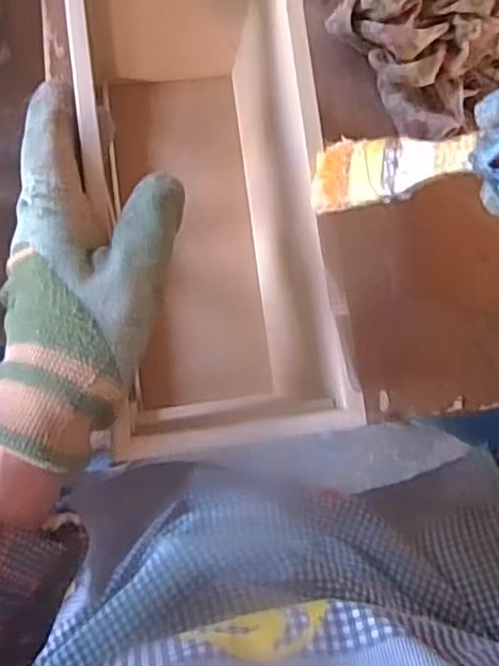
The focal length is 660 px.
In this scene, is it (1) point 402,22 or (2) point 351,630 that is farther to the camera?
(1) point 402,22

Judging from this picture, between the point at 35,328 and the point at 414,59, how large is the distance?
1.245ft

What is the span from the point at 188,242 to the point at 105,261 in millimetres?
241

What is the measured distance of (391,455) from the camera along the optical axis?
98.3 centimetres

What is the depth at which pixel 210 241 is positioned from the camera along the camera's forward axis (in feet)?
1.738

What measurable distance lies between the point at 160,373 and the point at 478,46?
0.356 metres

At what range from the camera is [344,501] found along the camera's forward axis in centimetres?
54.6

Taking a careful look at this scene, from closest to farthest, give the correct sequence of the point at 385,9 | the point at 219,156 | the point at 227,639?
the point at 227,639 < the point at 385,9 < the point at 219,156

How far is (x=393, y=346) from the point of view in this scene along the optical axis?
0.557 metres

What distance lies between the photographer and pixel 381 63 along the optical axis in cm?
51.5

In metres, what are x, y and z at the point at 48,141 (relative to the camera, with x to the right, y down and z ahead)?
(-0.097, -0.093, 0.306)

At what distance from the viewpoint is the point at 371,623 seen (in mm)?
299

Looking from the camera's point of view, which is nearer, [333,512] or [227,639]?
[227,639]

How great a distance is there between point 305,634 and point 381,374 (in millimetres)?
288

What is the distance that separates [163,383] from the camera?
1.702 feet

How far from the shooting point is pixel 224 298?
530 mm

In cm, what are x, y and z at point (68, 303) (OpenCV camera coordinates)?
(-7.8, -1.3, 27.7)

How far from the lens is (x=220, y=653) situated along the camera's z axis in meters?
0.282

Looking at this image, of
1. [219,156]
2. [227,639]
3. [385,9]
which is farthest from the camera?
[219,156]

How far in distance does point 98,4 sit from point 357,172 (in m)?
0.210

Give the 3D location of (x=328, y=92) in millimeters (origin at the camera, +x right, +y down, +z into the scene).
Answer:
(68, -211, 567)

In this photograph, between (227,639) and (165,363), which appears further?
(165,363)

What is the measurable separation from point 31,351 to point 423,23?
1.318ft
